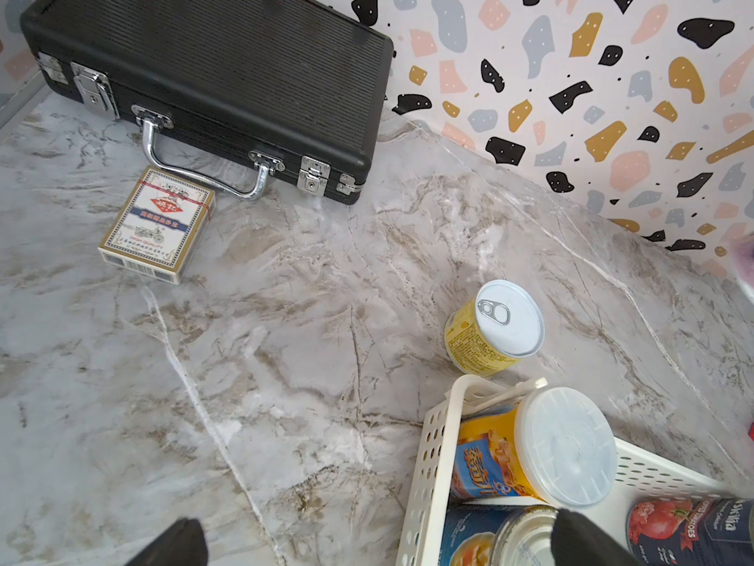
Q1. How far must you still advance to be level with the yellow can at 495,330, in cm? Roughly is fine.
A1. 23 centimetres

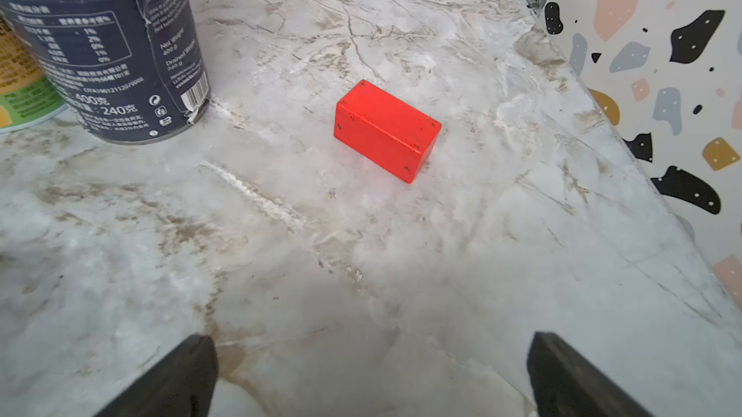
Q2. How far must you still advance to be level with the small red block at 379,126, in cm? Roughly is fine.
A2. 12 centimetres

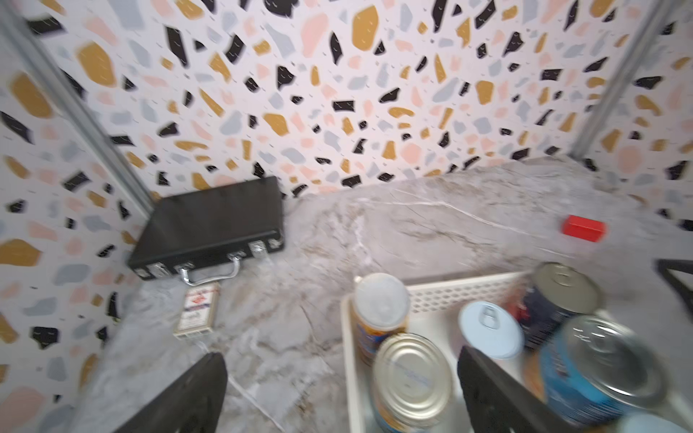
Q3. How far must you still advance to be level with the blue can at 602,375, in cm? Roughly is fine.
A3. 8 centimetres

